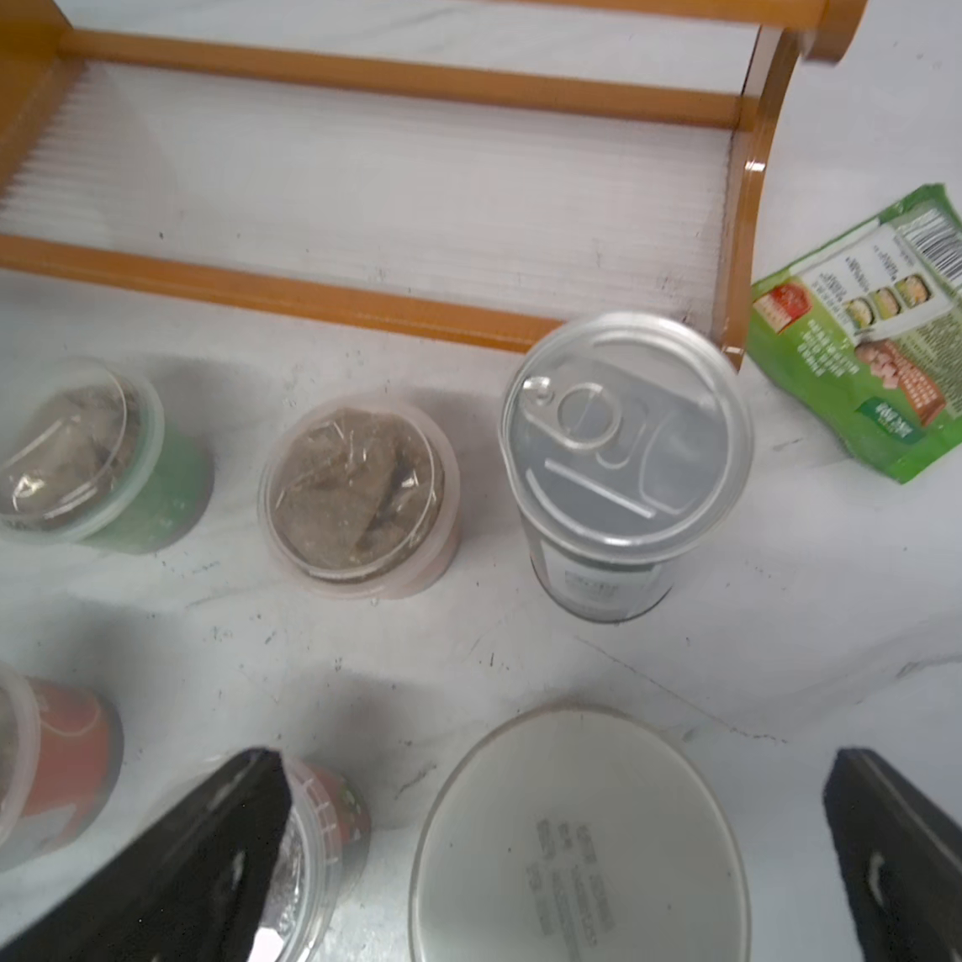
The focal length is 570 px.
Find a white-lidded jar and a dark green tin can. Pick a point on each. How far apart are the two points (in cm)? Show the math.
White-lidded jar: pixel (580, 843), depth ≈ 13.6 cm
Dark green tin can: pixel (625, 441), depth ≈ 16.3 cm
Difference across the image ≈ 9.2 cm
Depth difference = 16.3 − 13.6 = 2.7 cm
Straight-line distance = √(difference across the image² + depth difference²) = √(9.2² + 2.7²) = 9.6 cm
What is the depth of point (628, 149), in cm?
36.9
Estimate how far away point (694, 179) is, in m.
0.356
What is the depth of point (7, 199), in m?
0.377
